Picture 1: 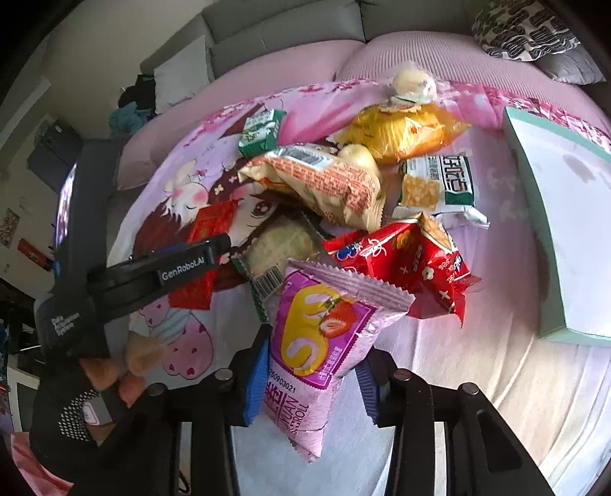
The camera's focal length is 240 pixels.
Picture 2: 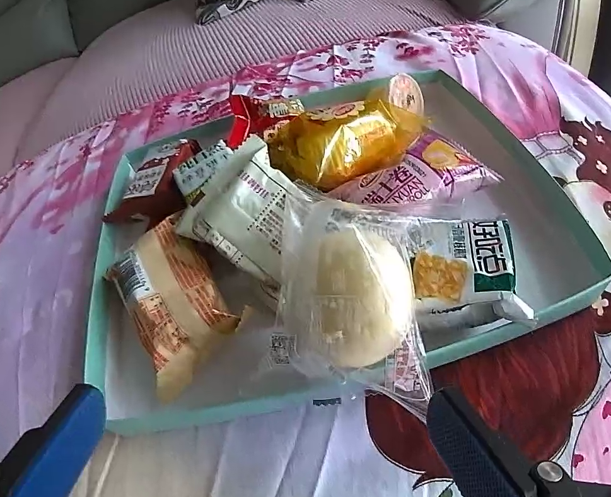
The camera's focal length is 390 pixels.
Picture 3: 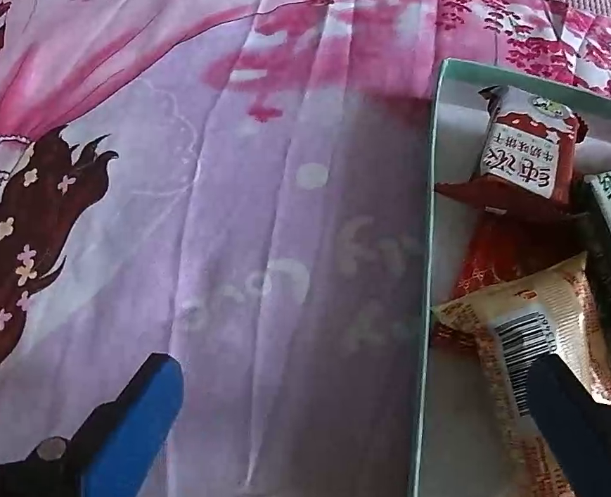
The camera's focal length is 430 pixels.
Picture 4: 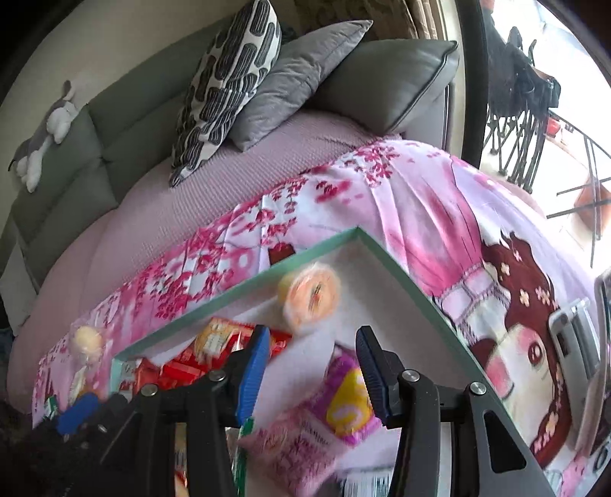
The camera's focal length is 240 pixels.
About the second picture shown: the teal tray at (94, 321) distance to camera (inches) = 7.9
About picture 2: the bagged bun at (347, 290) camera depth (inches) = 5.2
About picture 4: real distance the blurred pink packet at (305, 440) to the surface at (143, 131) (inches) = 38.4
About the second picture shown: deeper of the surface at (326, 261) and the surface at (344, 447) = surface at (344, 447)
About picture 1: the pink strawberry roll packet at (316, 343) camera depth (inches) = 3.5
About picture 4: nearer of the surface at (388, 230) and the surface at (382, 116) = surface at (388, 230)
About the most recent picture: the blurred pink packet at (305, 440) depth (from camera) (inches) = 3.8
